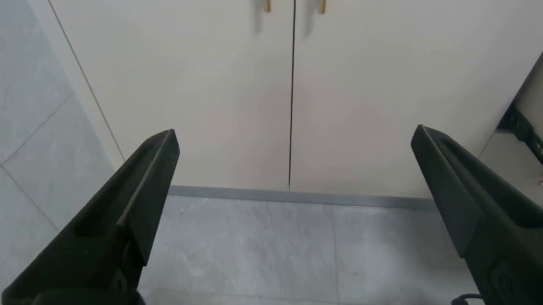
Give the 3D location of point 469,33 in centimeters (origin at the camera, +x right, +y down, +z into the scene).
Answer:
(32.3, -19.4, 50.2)

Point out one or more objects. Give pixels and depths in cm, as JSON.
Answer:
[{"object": "cabinet doors", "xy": [299, 72], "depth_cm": 57.3}]

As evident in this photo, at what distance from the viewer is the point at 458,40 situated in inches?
20.10

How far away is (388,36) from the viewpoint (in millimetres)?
514

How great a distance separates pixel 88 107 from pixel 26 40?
17.2 centimetres

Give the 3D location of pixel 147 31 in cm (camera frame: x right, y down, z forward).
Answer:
(-20.9, -20.5, 53.0)

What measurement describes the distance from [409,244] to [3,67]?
0.933 metres

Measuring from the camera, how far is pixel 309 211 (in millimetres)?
905

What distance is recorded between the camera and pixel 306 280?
78.2 cm

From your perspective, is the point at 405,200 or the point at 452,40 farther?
the point at 405,200

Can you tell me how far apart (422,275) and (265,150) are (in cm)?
51.1

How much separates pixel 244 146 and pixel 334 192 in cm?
27.9

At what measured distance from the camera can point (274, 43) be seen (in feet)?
1.753

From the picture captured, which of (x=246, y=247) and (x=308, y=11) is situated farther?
(x=246, y=247)

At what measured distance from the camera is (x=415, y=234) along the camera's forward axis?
0.855 m

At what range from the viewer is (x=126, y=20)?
20.41 inches

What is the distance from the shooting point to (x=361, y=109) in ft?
2.045
